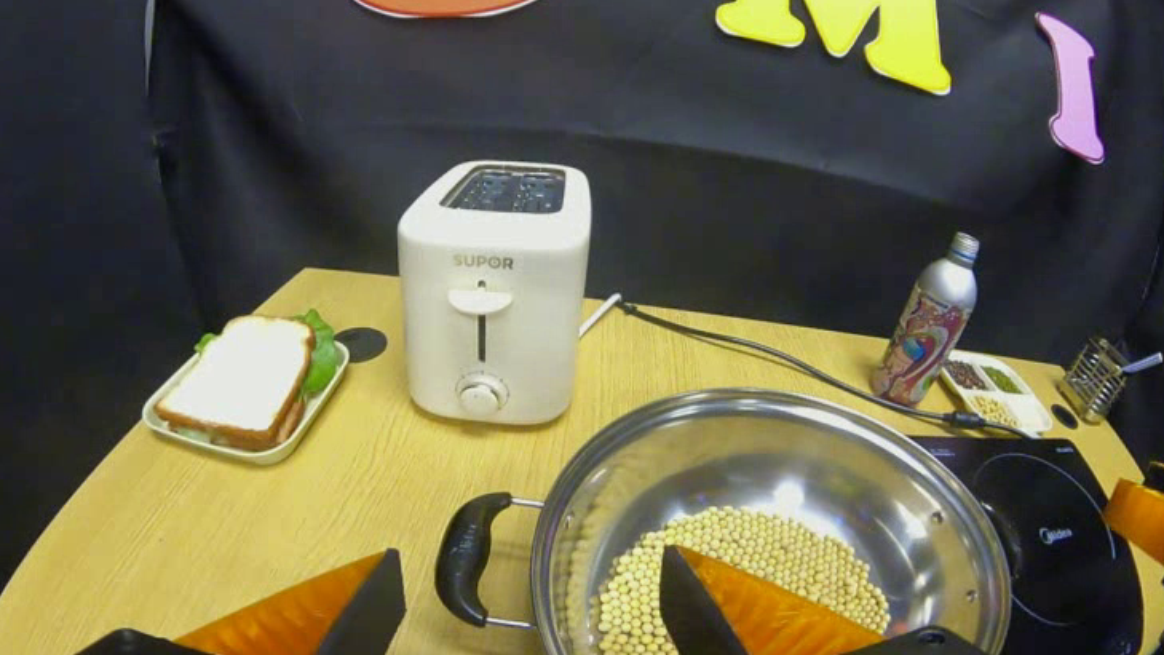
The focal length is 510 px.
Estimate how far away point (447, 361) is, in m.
0.330
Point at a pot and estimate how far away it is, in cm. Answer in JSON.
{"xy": [779, 452], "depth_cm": 29.2}
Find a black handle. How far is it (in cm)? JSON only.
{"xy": [467, 535], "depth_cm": 20.5}
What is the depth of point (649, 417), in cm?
27.6
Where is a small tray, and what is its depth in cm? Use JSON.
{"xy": [190, 436], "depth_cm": 29.5}
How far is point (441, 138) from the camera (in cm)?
55.0
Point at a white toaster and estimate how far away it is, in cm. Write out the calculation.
Location: (495, 229)
Edges: (400, 285), (582, 297)
Span in pixels = √((582 - 400)² + (297 - 285)²) = 182 px
Actual span ≈ 11.3 cm
Distance from the camera = focal length · actual span / span in pixels = 510 · 11.3 / 182 = 31.7 cm
